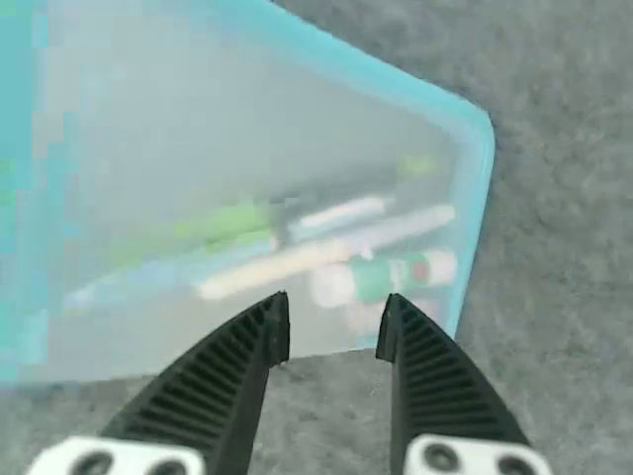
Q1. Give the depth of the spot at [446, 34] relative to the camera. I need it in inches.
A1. 9.2in

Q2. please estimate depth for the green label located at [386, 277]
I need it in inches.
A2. 9.3in

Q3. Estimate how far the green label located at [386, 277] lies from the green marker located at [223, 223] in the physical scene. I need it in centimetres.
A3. 8.9cm

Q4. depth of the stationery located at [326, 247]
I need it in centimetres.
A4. 23.1cm

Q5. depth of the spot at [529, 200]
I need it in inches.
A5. 9.9in

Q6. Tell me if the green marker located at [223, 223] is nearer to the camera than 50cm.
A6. yes

